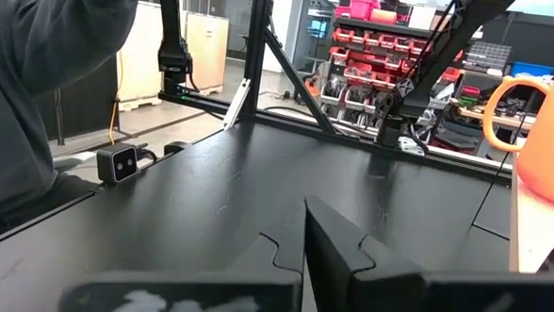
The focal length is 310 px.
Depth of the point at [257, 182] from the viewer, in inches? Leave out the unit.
19.4
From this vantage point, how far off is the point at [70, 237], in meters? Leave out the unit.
0.316
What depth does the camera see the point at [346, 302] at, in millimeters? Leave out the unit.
61
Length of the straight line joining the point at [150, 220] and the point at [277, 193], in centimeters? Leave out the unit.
18.7
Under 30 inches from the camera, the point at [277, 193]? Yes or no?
yes
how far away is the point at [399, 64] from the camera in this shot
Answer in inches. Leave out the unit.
74.2
